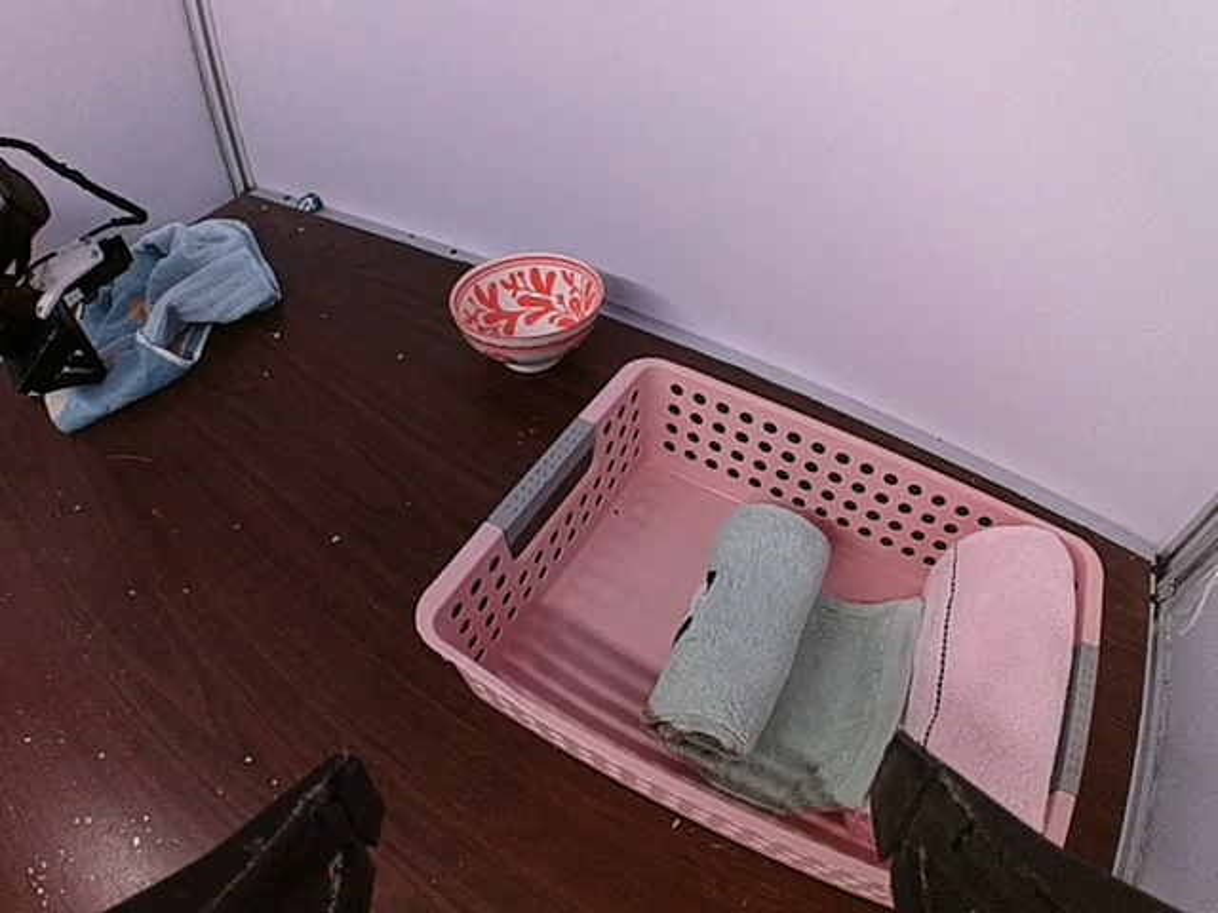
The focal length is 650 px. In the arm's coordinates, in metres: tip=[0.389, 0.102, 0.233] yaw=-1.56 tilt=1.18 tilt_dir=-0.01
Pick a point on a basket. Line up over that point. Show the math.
Basket: at (556, 609)
Where the gripper would land: (609, 900)
Error right in the image ≈ -0.029 m
Error up in the image ≈ 0.158 m
Image right, in the arm's axes = (cos(yaw), sin(yaw)) = (cos(-1.56), sin(-1.56)) = (0.011, -1.000)
Image up, in the arm's axes = (-sin(yaw), cos(yaw)) = (1.000, 0.011)
Move = error right × image right + error up × image up = -0.029 × (0.011, -1.000) + 0.158 × (1.000, 0.011) = (0.158, 0.031) m
Goal = tip + move = (0.389, 0.102) + (0.158, 0.031) = (0.547, 0.133) m
Distance to move = √(0.158² + 0.031²) = 0.161 m
Already lined up (within 0.02 m)? 0.161 ≥ 0.02, so no
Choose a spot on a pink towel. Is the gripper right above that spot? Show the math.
Pink towel: at (996, 641)
Where the gripper would land: (609, 900)
Error right in the image ≈ 0.174 m
Error up in the image ≈ 0.086 m
Image right, in the arm's axes = (cos(yaw), sin(yaw)) = (cos(-1.56), sin(-1.56)) = (0.011, -1.000)
Image up, in the arm's axes = (-sin(yaw), cos(yaw)) = (1.000, 0.011)
Move = error right × image right + error up × image up = 0.174 × (0.011, -1.000) + 0.086 × (1.000, 0.011) = (0.088, -0.173) m
Goal = tip + move = (0.389, 0.102) + (0.088, -0.173) = (0.477, -0.071) m
Distance to move = √(0.088² + (-0.173)²) = 0.194 m
Lined up (within 0.02 m)? 0.194 ≥ 0.02, so no
